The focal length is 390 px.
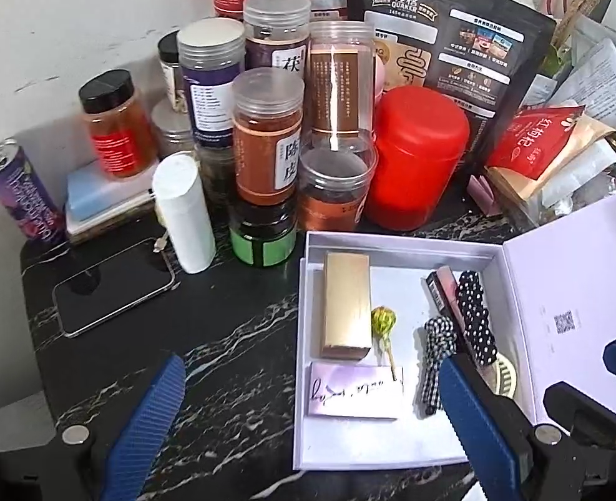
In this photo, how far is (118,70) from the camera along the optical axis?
0.330m

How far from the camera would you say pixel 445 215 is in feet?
1.567

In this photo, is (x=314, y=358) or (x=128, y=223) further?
(x=128, y=223)

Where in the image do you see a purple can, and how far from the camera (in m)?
(22, 192), 0.324 m

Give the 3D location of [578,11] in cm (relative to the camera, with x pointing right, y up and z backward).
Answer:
(44.4, 39.3, -41.9)

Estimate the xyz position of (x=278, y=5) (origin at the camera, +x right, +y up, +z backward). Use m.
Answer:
(-0.024, 0.203, -0.271)

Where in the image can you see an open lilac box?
(310, 316)

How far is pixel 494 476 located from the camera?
0.071 metres

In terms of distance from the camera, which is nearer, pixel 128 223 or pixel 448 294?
pixel 448 294

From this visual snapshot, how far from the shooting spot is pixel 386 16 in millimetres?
366

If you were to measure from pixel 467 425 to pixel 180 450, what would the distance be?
30.0 centimetres

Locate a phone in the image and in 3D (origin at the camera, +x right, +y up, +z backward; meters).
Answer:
(109,285), at (-0.219, -0.039, -0.383)

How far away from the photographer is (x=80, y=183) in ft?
1.258

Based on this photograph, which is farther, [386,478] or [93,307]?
[93,307]

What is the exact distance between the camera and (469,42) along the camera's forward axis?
34.9 cm

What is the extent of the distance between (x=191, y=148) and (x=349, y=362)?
27.5 centimetres

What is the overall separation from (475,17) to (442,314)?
1.073ft

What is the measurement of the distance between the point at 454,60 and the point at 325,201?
22.0cm

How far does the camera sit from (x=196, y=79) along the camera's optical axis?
0.287 metres

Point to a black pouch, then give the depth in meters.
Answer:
(446, 35), 0.353 meters

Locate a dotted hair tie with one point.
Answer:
(474,313)

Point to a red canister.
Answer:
(415, 157)

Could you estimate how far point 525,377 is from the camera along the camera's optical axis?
1.026 feet
